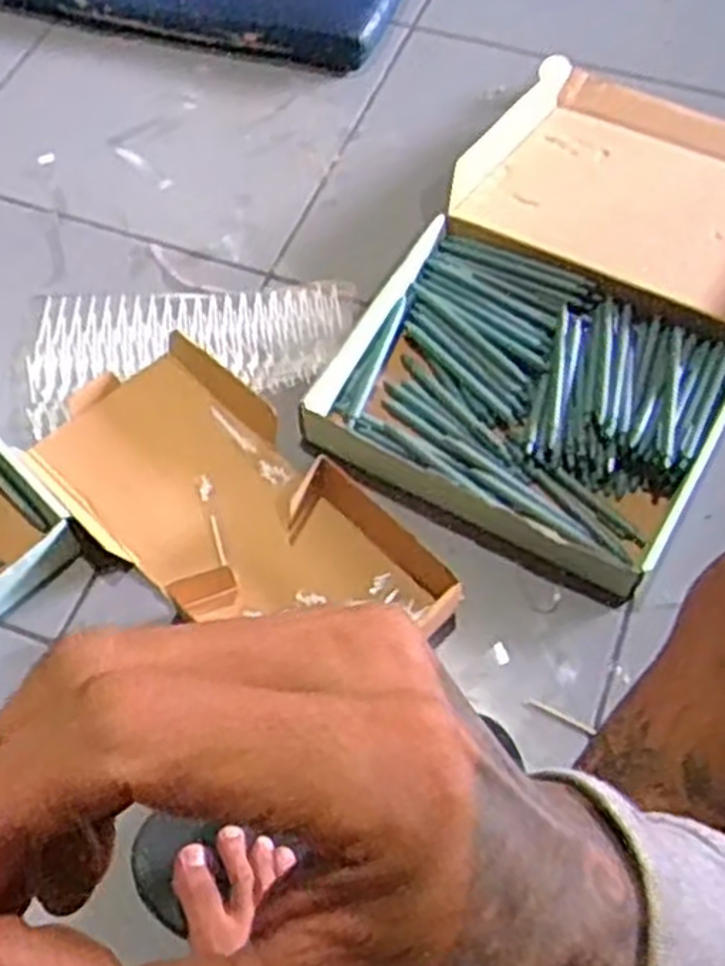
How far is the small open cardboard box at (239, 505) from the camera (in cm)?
78.7
